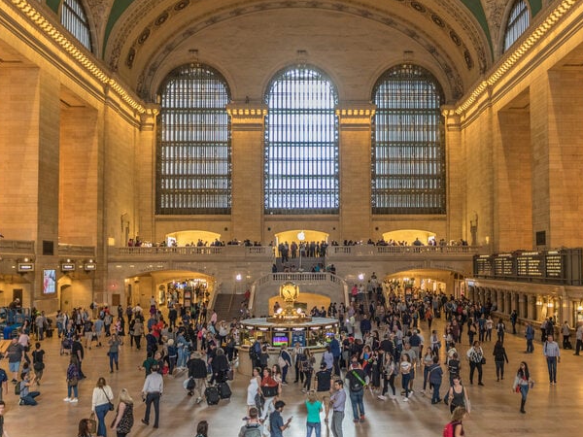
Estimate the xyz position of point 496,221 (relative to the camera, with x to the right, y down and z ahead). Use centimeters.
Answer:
(1158, 19, 3187)

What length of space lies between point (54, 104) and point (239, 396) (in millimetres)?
20317

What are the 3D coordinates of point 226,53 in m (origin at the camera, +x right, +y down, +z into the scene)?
(-4.47, -11.51, 41.45)

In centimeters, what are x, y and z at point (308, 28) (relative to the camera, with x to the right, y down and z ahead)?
(126, -1332, 4127)

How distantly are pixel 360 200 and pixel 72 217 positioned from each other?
1892 cm

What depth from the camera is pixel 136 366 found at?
16105 millimetres

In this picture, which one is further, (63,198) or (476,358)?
(63,198)

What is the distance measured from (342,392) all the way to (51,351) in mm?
14018

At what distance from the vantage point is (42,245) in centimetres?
2607

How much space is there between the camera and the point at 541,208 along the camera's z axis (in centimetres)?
2512

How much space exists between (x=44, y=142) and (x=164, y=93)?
16.7m

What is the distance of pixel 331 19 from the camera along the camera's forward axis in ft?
135

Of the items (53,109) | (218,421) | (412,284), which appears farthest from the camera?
(412,284)

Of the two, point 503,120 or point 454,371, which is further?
point 503,120

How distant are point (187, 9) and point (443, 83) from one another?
717 inches

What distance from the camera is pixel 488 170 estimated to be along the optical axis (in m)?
33.2

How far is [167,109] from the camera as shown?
139ft

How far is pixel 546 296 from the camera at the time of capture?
20804mm

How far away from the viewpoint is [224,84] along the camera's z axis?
42201 millimetres

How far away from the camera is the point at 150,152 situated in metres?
41.4

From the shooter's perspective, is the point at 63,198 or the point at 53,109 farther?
the point at 63,198

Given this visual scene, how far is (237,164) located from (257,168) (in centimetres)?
145

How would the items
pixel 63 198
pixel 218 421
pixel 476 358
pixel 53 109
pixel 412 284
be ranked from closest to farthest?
1. pixel 218 421
2. pixel 476 358
3. pixel 53 109
4. pixel 63 198
5. pixel 412 284
